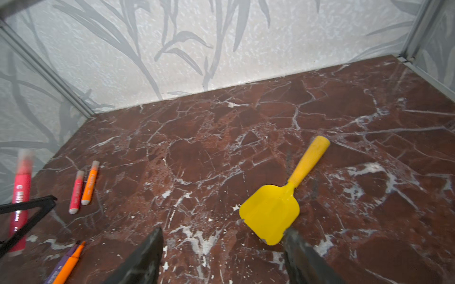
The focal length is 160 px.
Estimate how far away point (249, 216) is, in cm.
25.2
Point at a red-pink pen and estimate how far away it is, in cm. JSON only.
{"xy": [75, 203], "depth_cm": 39.0}
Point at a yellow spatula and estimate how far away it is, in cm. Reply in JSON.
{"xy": [269, 211], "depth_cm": 25.7}
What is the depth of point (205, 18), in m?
0.463
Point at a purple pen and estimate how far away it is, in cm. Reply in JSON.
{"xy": [60, 264], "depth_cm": 29.6}
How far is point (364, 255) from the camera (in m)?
0.203
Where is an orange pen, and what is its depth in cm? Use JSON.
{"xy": [87, 194], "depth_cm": 39.7}
